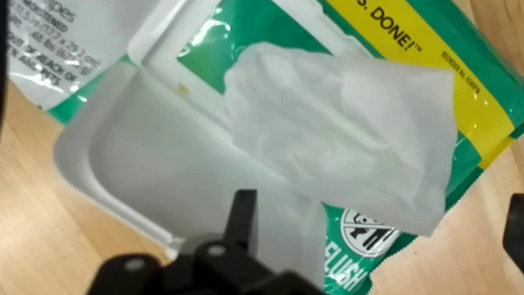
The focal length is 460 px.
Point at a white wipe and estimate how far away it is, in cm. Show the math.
Location: (342, 119)
Opposite edges: (326, 202), (348, 57)
Apparent size = sqrt((348 - 326)^2 + (202 - 57)^2) = 147 px
Real size ≈ 5.4 cm
Depth = focal length * real size / apparent size = 460 * 5.4 / 147 = 16.9 cm
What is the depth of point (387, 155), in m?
0.17
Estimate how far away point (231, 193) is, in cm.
18.2
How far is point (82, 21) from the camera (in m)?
0.17
